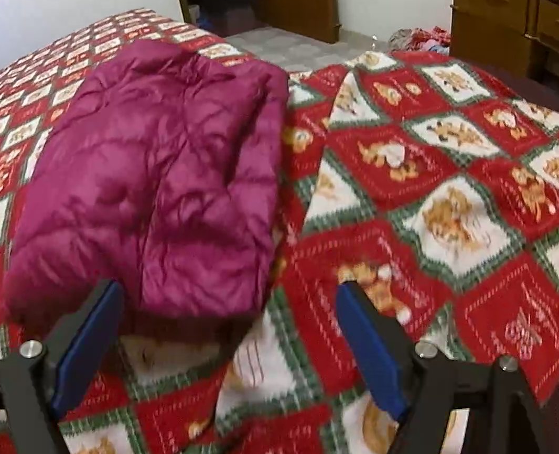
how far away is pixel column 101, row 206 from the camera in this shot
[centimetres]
Approximately 16.4 cm
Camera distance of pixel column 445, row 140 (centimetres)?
Approximately 27.0 cm
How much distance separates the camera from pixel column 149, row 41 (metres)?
Approximately 0.289 m
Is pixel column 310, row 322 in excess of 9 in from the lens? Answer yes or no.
No
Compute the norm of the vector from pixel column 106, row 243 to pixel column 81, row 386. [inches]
Approximately 4.2 in
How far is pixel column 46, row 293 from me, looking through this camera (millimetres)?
Approximately 150 mm
